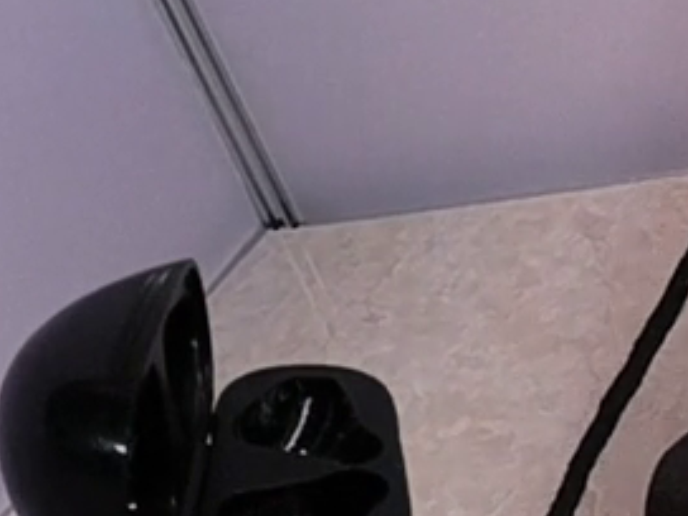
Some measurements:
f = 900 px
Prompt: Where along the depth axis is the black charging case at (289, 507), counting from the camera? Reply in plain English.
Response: Its depth is about 8.7 centimetres.

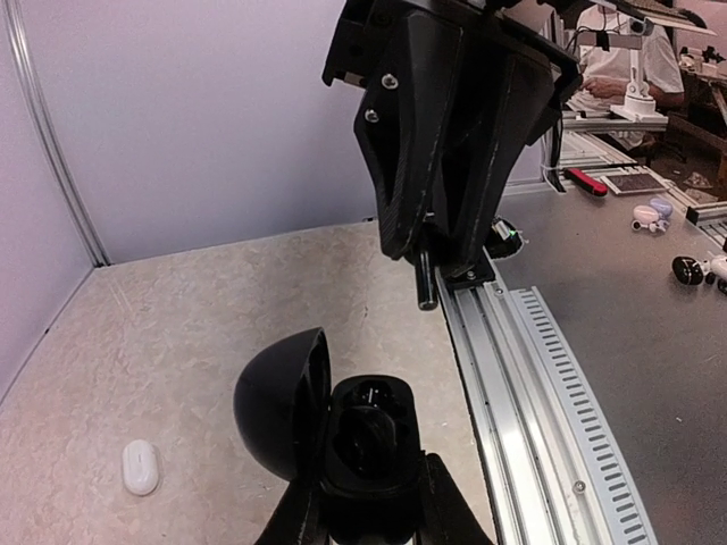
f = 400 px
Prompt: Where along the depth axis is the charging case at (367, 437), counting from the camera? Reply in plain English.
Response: Its depth is about 8.9 centimetres.

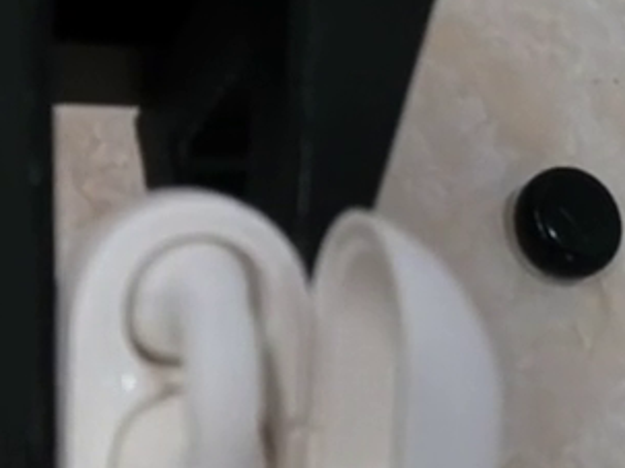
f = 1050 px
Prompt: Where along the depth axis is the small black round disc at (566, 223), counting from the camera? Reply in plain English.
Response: Its depth is about 44.6 centimetres.

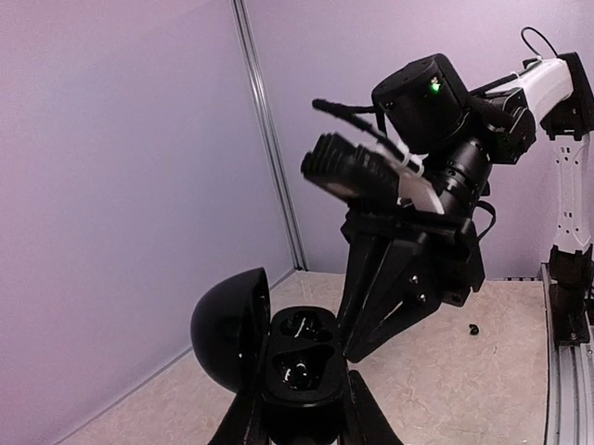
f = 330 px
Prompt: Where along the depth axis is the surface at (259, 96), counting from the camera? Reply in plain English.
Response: Its depth is about 94.3 centimetres.

